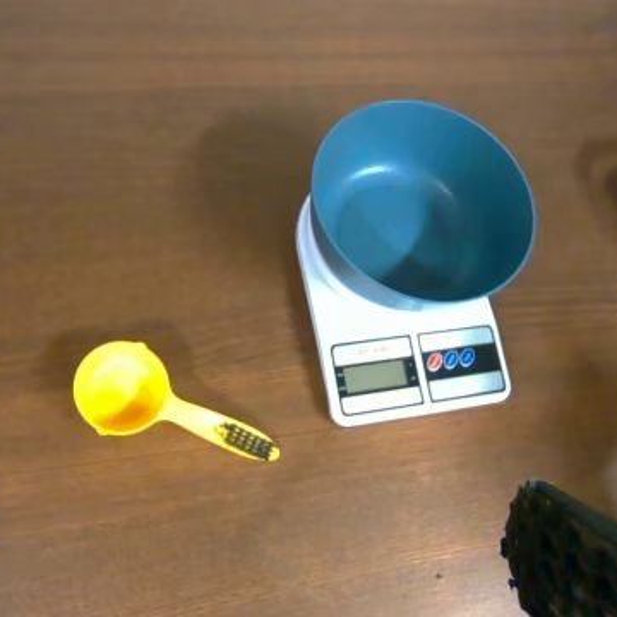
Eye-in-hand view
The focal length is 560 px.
> In the camera image, with column numbers increasing leftward, does the display have a smaller or larger column number than the gripper?
smaller
> From the camera's view, does the display add to the count of things on the gripper's left side?
no
